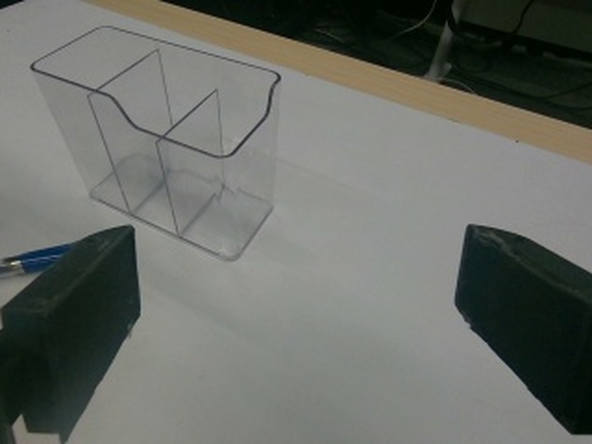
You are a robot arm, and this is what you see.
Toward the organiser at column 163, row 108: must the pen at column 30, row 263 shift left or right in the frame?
Right.
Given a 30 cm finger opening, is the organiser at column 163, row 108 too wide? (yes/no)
No.
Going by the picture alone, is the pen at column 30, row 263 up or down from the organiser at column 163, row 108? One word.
Down.
